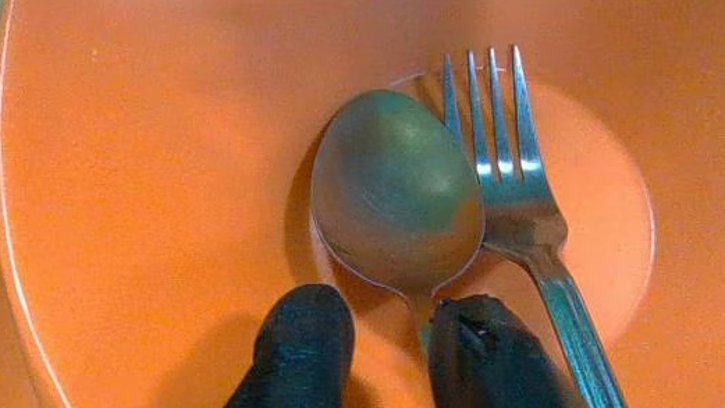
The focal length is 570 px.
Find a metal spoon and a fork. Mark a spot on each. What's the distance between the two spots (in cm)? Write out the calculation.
Metal spoon: pixel (395, 195), depth ≈ 12.4 cm
Fork: pixel (507, 167), depth ≈ 14.4 cm
Gap across the image ≈ 3.2 cm
Depth gap = 14.4 - 12.4 = 2.0 cm
Total distance = sqrt(gap across the image^2 + depth gap^2) = sqrt(3.2^2 + 2.0^2) = 3.8 cm
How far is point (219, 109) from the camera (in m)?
0.121
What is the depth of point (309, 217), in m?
0.139
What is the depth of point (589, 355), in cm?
12.7
